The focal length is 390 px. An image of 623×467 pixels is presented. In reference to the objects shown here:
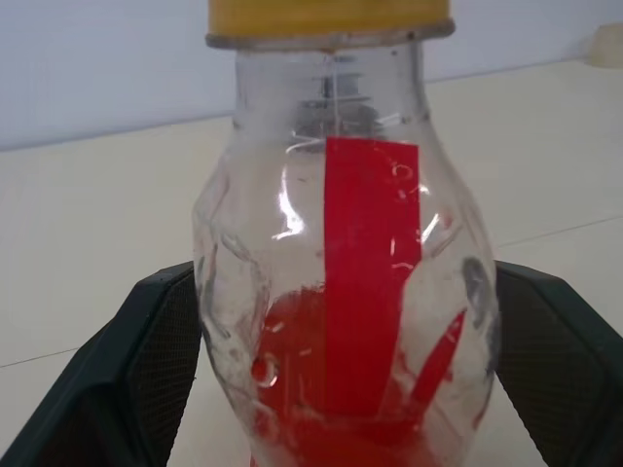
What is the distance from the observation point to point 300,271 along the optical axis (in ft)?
0.235

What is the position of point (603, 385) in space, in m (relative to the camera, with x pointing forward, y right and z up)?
(0.058, 0.045, -0.023)

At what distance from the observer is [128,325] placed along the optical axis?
0.064 metres

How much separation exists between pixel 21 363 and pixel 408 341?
208 mm

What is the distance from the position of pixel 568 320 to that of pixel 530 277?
13mm

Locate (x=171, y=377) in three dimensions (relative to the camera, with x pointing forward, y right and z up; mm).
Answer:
(71, -26, -26)

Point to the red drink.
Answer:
[311,413]

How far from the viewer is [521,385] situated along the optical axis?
0.247 feet

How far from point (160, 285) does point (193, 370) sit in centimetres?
2.1

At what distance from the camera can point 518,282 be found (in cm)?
7.8

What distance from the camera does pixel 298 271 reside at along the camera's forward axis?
0.071 metres

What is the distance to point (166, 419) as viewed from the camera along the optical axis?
0.068 meters

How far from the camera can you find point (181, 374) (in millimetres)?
76

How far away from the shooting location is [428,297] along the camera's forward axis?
0.070 metres
